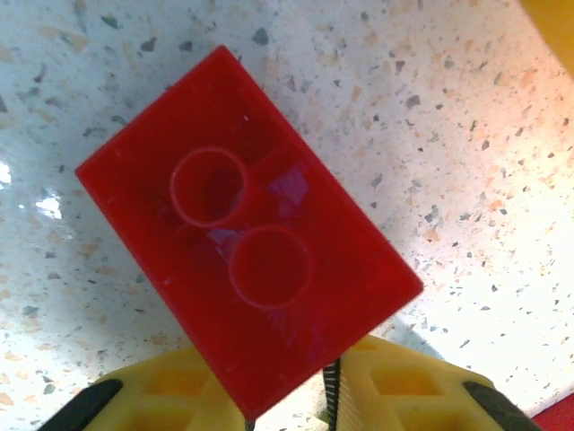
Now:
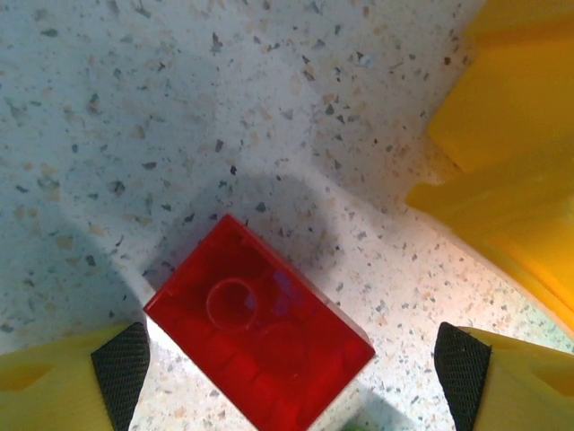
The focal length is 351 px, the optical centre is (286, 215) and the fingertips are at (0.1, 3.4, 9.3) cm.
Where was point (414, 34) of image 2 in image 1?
out of view
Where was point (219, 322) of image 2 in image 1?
[184, 208]
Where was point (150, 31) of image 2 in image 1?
out of view
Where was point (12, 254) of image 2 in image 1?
out of view
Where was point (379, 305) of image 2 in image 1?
[430, 213]
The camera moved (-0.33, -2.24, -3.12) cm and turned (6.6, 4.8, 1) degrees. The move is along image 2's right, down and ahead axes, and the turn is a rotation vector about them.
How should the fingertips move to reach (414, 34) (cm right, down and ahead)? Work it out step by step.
Match in image 1: out of view, so can't triangulate
Estimated depth ≈ 9.6 cm
Right of the camera = (x − centre x) × depth / focal length = (414 − 286) × 9.6 / 351 = 3.5 cm
Down from the camera = (y − centre y) × depth / focal length = (34 − 215) × 9.6 / 351 = -5.0 cm
Offset = (right, down, depth) − fingertips = (3.5, -5.0, 9.6) − (0.1, 3.4, 9.3) = (3.4, -8.4, 0.3) cm
Between the fingers? no
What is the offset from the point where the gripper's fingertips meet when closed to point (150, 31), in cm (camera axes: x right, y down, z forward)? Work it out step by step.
Match in image 1: out of view, so can't triangulate
Estimated depth ≈ 7.5 cm
Right of the camera = (x − centre x) × depth / focal length = (150 − 286) × 7.5 / 351 = -2.9 cm
Down from the camera = (y − centre y) × depth / focal length = (31 − 215) × 7.5 / 351 = -3.9 cm
Offset = (right, down, depth) − fingertips = (-2.9, -3.9, 7.5) − (0.1, 3.4, 9.3) = (-3.0, -7.3, -1.8) cm
Between the fingers? no
